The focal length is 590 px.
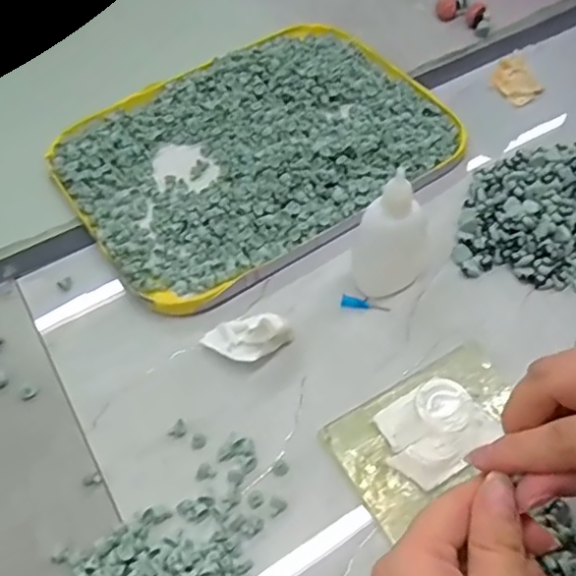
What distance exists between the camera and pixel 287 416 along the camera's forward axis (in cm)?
32.7

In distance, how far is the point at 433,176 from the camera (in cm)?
42.2

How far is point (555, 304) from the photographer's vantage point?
1.191 feet

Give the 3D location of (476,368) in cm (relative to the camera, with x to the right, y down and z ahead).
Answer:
(10.7, 4.5, 33.5)

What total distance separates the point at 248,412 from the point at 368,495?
78 mm

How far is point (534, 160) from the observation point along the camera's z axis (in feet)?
1.401

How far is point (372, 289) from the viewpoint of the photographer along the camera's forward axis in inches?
14.47

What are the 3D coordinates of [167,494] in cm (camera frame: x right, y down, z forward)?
(-6.2, 10.6, 30.4)

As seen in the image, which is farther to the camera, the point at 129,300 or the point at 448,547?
the point at 129,300

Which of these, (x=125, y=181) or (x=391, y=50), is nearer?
(x=125, y=181)

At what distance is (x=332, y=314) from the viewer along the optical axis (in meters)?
0.365

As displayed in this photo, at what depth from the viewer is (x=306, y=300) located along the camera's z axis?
0.370m

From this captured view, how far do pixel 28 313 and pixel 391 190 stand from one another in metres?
0.235

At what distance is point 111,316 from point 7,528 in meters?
0.130

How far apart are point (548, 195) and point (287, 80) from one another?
215 millimetres

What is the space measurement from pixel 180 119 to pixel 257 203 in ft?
0.376

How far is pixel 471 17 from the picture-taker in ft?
1.749

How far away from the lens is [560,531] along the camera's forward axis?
27.9 cm

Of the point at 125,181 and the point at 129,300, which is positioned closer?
the point at 129,300

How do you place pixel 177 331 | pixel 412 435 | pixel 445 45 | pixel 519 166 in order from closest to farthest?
pixel 412 435
pixel 177 331
pixel 519 166
pixel 445 45

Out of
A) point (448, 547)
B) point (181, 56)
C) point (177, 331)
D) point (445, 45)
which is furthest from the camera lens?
point (181, 56)

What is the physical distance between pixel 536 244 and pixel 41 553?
33.0 centimetres

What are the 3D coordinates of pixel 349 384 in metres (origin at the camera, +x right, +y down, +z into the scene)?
(0.035, 0.055, 0.336)
